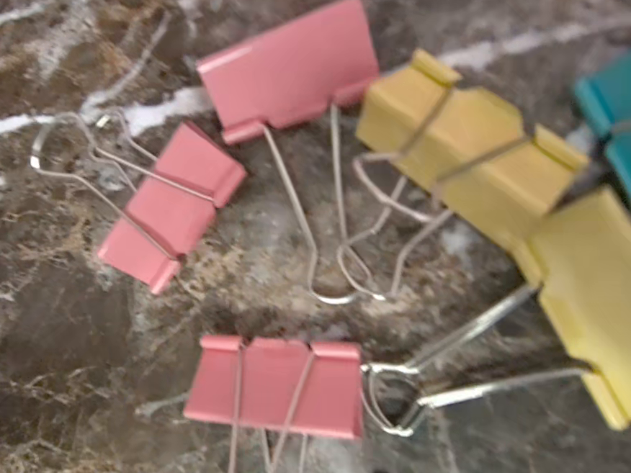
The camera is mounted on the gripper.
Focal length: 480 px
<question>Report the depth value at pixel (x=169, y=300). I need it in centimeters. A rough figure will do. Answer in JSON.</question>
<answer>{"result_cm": 17}</answer>
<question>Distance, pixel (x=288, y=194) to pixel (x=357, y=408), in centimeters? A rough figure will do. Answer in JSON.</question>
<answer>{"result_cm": 6}</answer>
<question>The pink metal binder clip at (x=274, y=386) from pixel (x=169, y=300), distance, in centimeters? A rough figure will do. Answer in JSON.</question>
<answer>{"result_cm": 5}</answer>
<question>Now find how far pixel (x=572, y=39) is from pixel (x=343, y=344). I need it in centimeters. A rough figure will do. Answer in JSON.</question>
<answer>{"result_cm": 10}</answer>
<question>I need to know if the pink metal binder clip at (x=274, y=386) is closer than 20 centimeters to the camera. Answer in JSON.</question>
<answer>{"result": true}</answer>
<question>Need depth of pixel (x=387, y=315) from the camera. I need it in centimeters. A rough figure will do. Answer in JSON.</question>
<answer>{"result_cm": 15}</answer>
